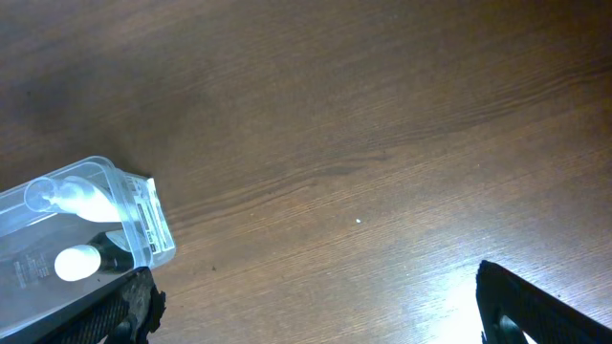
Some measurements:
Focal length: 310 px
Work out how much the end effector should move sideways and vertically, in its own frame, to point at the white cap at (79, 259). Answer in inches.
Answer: 8.2 inches to the left; 4.8 inches down
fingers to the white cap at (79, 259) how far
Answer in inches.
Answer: ~11.2 inches
